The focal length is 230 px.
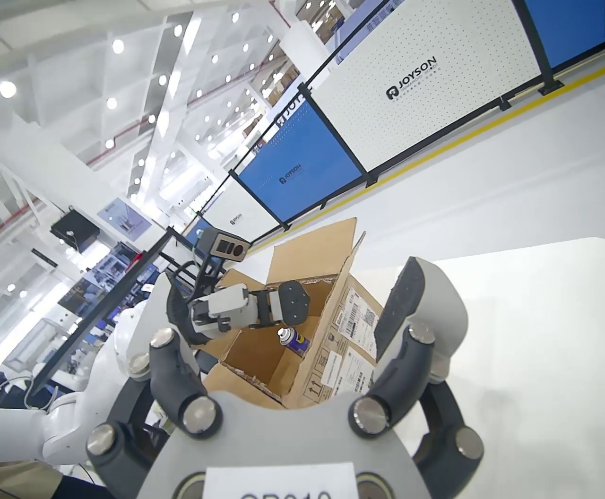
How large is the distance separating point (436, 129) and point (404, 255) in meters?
1.264

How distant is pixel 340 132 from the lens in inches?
89.08

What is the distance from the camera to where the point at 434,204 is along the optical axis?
4.901ft

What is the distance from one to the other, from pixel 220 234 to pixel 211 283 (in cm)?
7.9

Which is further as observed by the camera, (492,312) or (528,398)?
(492,312)

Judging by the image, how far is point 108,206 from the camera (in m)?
3.087

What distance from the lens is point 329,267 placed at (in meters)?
0.451

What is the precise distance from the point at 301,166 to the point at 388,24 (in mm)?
1467

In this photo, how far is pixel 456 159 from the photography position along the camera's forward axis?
162.6cm

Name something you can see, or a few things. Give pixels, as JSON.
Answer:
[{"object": "spray can", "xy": [293, 340]}]

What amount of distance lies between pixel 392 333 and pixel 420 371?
0.019 m

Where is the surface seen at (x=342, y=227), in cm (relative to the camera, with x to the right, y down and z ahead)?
(9.6, -3.5, 46.9)

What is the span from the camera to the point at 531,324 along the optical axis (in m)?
0.291

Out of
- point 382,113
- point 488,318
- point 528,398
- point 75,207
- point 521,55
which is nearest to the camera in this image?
point 528,398

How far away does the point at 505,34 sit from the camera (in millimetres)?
1249

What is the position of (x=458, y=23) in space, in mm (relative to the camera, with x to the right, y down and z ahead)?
(1079, -1462, 1326)

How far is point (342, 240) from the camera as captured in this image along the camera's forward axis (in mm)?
453

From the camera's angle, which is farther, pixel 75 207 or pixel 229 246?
pixel 75 207
